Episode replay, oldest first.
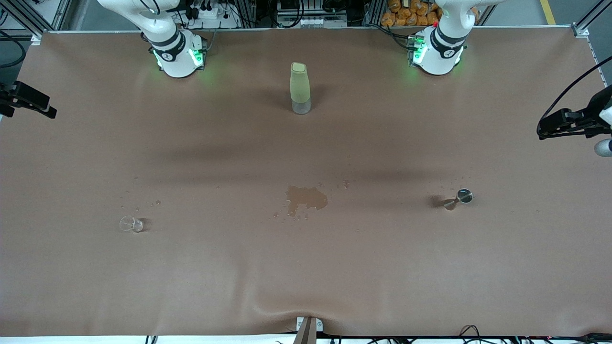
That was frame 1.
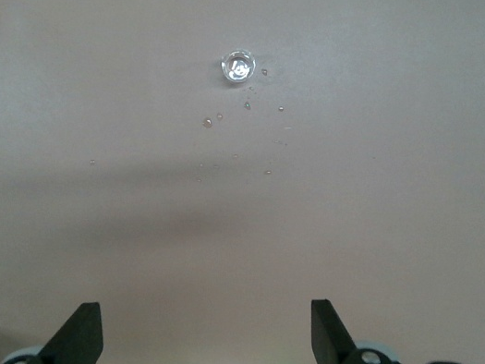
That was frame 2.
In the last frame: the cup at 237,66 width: 6 centimetres.
